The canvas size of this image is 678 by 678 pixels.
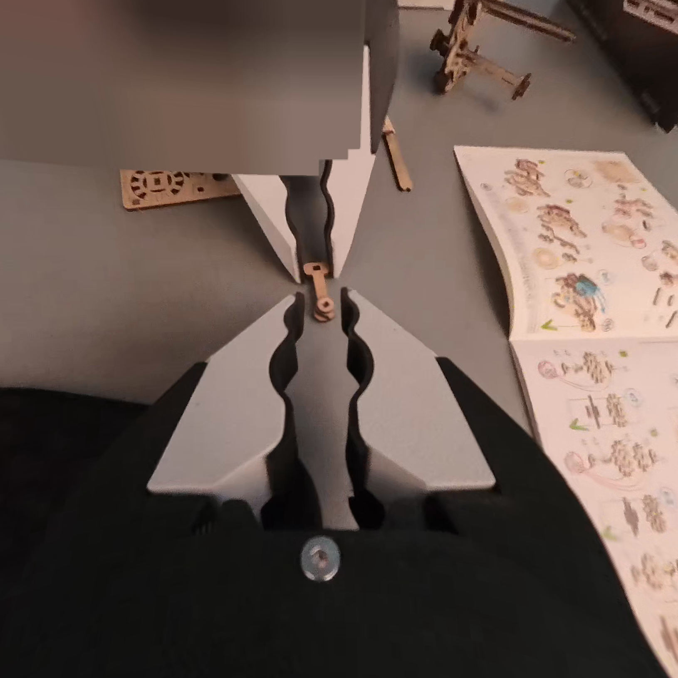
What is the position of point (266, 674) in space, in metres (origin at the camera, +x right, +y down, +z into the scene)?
(-0.009, 0.039, 0.042)

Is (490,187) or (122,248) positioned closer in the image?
(122,248)

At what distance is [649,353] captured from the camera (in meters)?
0.20

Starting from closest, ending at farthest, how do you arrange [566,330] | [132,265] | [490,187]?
[132,265] → [566,330] → [490,187]

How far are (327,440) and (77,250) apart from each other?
0.17 m

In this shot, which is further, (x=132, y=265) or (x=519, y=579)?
(x=132, y=265)

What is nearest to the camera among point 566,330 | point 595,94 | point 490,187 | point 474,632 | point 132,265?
point 474,632

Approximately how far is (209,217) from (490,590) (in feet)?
0.68

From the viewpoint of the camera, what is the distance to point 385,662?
43mm

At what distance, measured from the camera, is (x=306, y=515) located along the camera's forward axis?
14.3 cm

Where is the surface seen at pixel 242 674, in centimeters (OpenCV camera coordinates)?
(-1.2, 4.0, 4.1)

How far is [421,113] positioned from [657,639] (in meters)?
0.33

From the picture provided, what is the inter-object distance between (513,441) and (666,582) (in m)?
0.17

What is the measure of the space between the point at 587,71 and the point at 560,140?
0.11m

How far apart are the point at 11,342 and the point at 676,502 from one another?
1.104ft

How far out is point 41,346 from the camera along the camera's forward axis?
0.16m

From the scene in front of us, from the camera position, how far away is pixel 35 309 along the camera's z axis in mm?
164

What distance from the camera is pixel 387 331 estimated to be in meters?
0.11

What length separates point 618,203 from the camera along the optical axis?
0.23 meters

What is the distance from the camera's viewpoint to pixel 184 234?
0.621 ft

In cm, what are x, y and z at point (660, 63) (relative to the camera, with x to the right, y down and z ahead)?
(25.8, -22.3, 26.9)

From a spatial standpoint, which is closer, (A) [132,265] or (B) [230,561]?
(B) [230,561]

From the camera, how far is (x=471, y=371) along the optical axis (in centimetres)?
18.7
